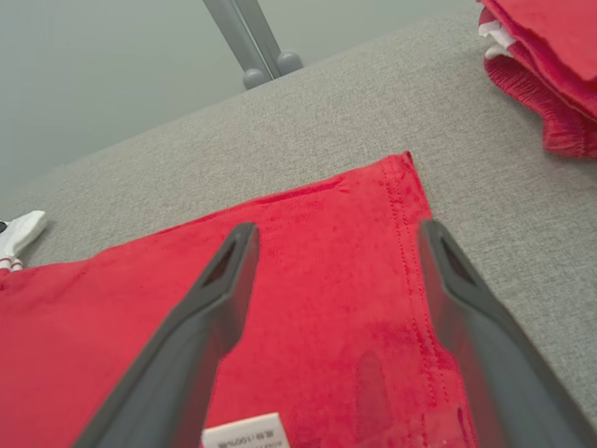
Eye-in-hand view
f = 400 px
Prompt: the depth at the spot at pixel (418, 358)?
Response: ~5.9 in.

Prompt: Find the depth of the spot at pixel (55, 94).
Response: ~25.1 in.

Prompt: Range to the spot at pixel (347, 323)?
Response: ~6.7 in.

